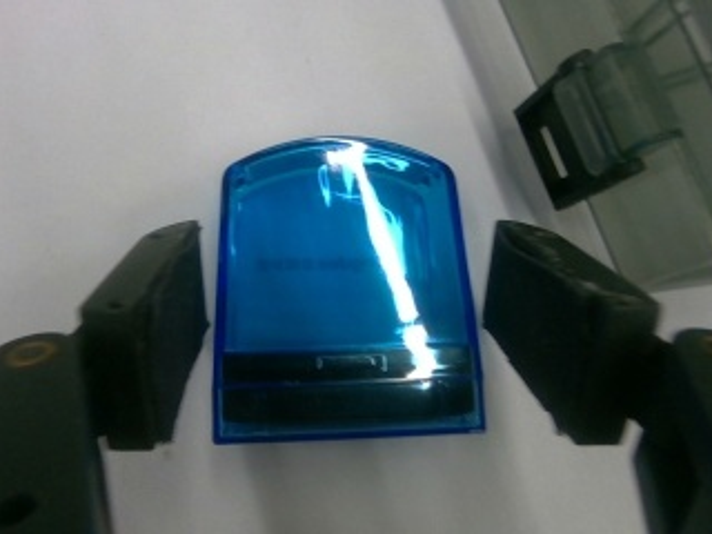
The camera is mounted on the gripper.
object width the blue case at (345, 294): 5 cm
